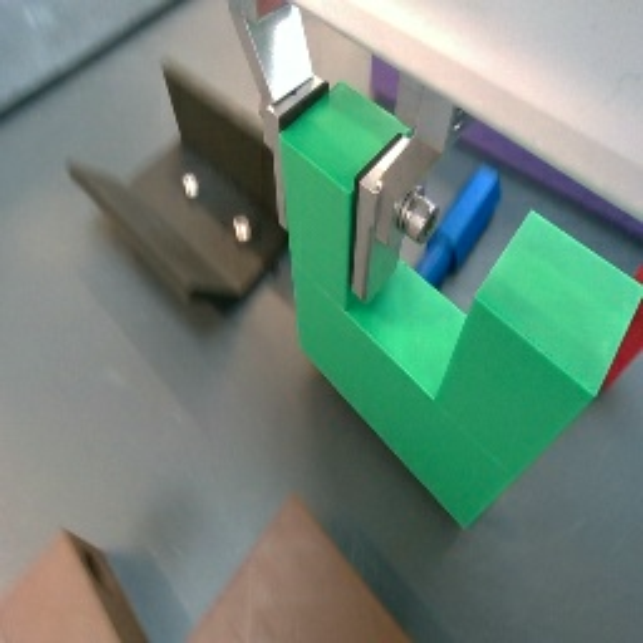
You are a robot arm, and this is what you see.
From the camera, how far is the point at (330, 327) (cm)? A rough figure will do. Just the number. 17
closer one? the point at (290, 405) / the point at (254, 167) point at (290, 405)
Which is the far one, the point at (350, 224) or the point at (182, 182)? point at (182, 182)
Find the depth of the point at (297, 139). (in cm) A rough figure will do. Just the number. 13
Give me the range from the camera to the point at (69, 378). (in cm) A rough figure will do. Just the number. 22
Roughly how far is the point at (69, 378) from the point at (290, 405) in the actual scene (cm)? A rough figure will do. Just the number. 13
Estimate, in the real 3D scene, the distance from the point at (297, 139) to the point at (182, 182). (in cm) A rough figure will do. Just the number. 17
